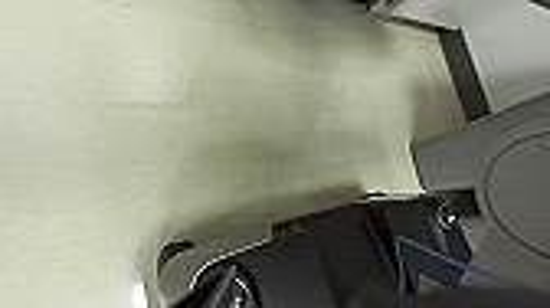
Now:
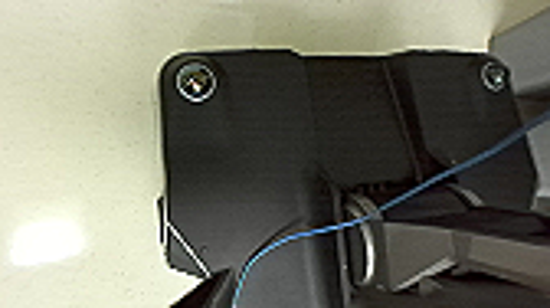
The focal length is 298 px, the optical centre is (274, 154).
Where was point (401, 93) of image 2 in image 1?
[384, 243]
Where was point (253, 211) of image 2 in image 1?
out of view
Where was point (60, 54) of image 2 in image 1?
[23, 231]
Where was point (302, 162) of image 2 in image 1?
out of view
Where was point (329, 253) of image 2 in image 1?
out of view
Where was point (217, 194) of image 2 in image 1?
out of view
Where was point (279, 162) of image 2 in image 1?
out of view
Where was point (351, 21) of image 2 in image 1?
[311, 148]
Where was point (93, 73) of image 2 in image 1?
[65, 247]
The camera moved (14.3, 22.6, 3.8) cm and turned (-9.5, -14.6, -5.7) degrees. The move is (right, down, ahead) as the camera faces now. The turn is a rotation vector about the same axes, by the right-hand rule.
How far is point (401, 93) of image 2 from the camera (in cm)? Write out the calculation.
Match in image 1: (384, 243)
Lens distortion: small
With the camera's turn undone = (384, 243) rotated by (9.5, 14.6, 5.7) degrees = (466, 215)
Disparity in y = 215 − 93 = 122 px
Pixels from centre = 215 − 154 = 61 px
Depth = (focal length × move down − pixels from centre × move ahead) / disparity = (298 × 22.6 − 61 × 3.8) / 122 = (6734.8 − 231.8) / 122 = 6503 / 122 = 53.3 cm
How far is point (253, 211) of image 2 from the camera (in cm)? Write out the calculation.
Match in image 1: out of view, so can't triangulate
Depth ≈ 40.7 cm
